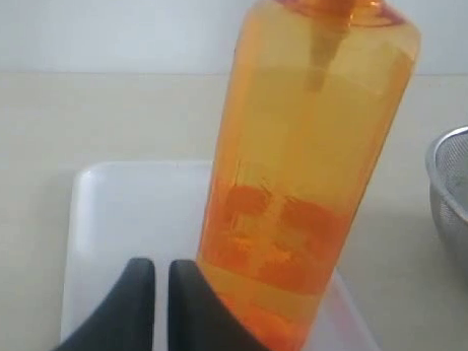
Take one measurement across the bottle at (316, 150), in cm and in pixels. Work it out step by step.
True size ≈ 8.8 cm
Opposite edges: (224, 113), (371, 172)
Size in pixels = sqrt((371 - 224)^2 + (172 - 113)^2) = 158 px
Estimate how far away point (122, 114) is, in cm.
60.1
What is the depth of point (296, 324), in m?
0.332
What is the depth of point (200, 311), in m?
0.090
